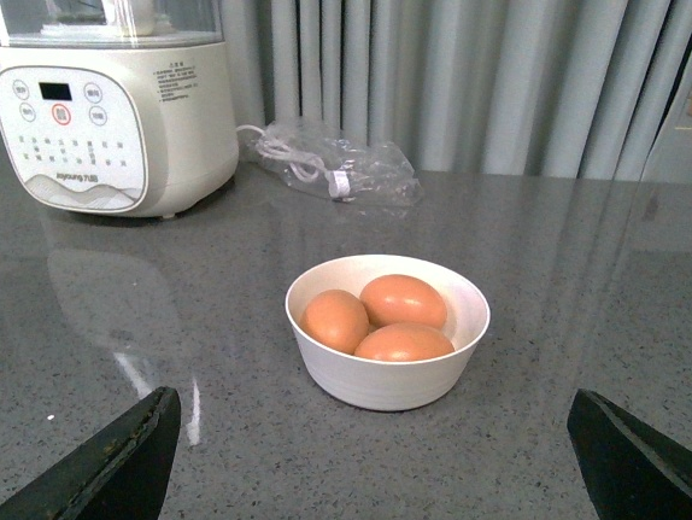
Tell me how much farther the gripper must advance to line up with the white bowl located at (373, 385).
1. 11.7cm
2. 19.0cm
1
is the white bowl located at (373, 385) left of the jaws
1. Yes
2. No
2
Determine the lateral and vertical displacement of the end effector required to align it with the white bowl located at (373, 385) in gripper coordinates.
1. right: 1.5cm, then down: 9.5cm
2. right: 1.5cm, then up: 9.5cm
1
